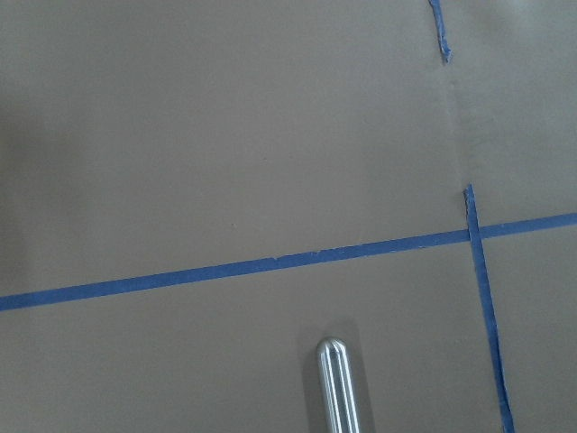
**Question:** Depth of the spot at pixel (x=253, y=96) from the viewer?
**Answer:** approx. 0.334 m

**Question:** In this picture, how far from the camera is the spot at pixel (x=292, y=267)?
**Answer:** approx. 0.324 m

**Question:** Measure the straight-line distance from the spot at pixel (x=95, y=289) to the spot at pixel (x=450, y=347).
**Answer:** approx. 0.275 m

